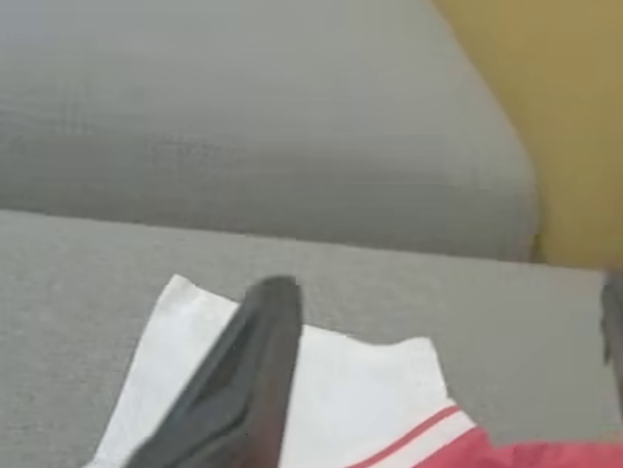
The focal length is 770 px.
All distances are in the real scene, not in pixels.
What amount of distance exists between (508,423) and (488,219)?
31.0 centimetres

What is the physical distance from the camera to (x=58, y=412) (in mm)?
296

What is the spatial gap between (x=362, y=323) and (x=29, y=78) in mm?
270

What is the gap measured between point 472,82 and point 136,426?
1.837 feet

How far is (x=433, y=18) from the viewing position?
33.32 inches

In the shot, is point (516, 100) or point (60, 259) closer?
point (60, 259)

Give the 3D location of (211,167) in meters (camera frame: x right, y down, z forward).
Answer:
(-0.065, -0.045, 0.540)

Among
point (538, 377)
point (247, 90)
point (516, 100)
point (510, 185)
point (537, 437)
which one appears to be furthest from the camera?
point (516, 100)

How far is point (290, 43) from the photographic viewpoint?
0.626 metres

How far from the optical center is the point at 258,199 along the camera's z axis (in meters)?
0.556

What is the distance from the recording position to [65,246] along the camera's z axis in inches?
14.89

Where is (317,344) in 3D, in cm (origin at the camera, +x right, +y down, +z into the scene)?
(0.3, 5.0, 35.6)

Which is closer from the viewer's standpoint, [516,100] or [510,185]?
[510,185]

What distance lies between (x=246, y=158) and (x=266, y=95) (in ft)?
0.185

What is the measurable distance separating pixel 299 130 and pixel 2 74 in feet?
0.629

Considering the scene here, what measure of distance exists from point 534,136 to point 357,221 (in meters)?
0.269

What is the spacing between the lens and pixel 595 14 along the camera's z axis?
696 millimetres

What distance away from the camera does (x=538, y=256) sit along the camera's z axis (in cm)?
74.2

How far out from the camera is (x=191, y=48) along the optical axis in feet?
1.884

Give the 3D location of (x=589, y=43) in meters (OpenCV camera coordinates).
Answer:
(0.263, -0.183, 0.700)

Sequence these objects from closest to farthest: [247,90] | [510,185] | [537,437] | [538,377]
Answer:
1. [537,437]
2. [538,377]
3. [247,90]
4. [510,185]

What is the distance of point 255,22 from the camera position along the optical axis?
62.5 cm

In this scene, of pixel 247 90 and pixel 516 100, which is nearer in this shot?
pixel 247 90
